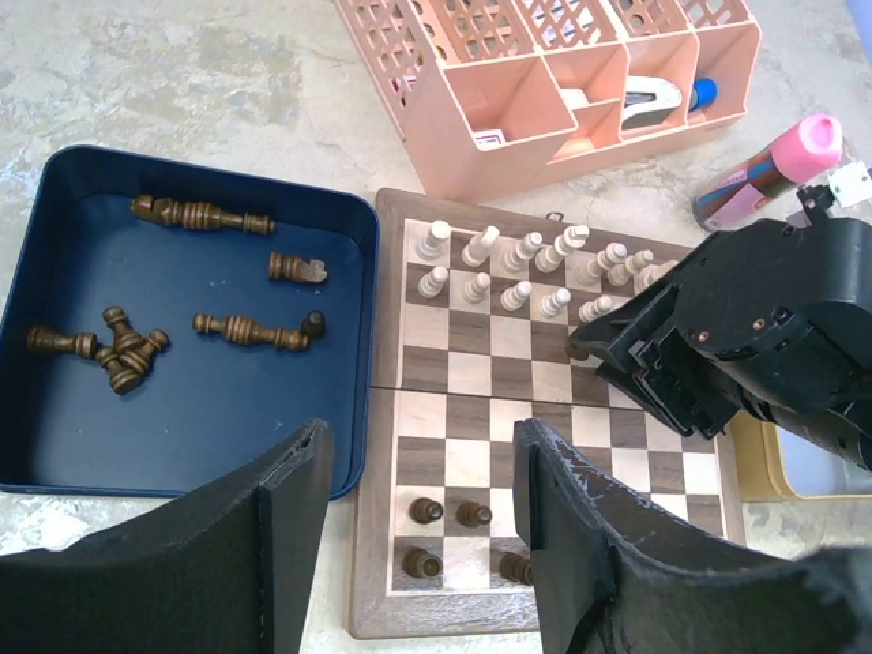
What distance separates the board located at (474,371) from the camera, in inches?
The board located at (474,371) lies at roughly 15.4 inches from the camera.
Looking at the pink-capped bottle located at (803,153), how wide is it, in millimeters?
To fit around the pink-capped bottle located at (803,153), the fingers should spread 36 millimeters.
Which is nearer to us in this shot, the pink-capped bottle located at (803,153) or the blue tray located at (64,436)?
In the depth comparison of the pink-capped bottle located at (803,153) and the blue tray located at (64,436), the closer one is the blue tray.
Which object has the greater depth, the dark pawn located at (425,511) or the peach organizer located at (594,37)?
Comparing how far the dark pawn located at (425,511) and the peach organizer located at (594,37) are from the camera, the farther is the peach organizer.
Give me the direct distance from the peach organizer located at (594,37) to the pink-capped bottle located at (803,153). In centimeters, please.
Between the peach organizer located at (594,37) and the pink-capped bottle located at (803,153), the distance is 18.6 centimeters.
